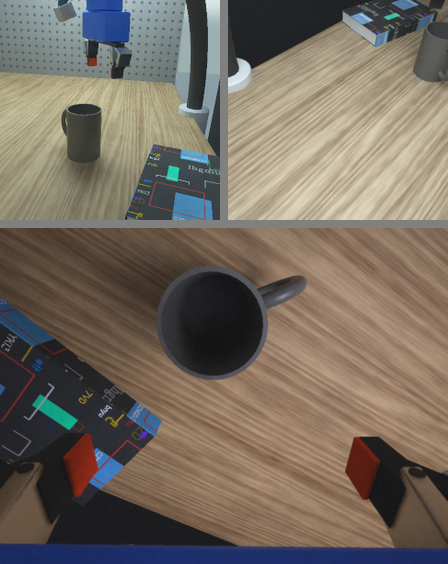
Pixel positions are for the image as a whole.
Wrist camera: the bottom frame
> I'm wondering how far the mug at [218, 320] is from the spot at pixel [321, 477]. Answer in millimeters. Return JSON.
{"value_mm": 239}
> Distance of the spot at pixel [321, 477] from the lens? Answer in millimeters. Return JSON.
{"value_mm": 330}
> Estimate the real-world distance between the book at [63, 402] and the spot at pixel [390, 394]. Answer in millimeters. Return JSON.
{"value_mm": 343}
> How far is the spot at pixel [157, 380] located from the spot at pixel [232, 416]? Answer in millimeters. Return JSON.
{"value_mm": 91}
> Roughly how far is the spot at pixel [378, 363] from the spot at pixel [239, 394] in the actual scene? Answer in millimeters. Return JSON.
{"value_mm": 150}
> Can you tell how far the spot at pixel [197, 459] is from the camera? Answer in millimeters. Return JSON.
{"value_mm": 317}
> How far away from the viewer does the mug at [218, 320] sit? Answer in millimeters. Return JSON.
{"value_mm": 243}
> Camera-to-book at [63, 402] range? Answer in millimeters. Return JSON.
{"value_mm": 247}
